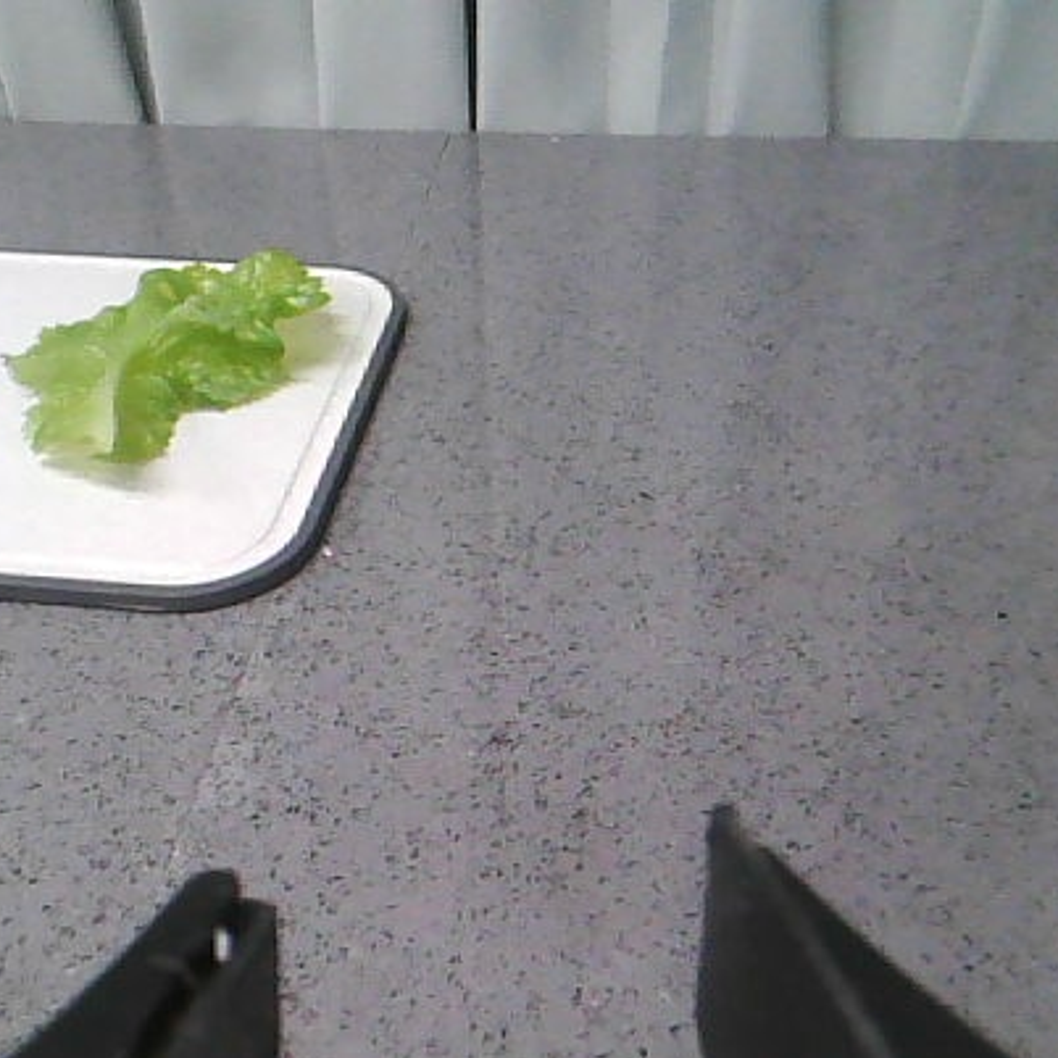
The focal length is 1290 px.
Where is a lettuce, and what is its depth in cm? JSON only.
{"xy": [190, 343], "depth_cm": 52.5}
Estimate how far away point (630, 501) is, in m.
0.472
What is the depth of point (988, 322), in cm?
56.6
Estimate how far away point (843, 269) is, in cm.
60.8
